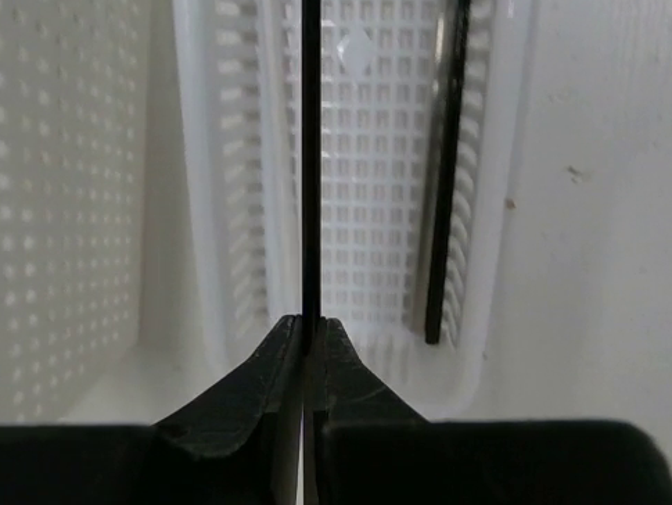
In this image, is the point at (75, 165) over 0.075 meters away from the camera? yes
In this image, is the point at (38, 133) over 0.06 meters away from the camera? yes
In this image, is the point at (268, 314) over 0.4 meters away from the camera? no
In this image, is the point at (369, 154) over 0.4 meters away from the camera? no
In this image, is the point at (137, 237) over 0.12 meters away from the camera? yes
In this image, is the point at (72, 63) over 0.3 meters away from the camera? no
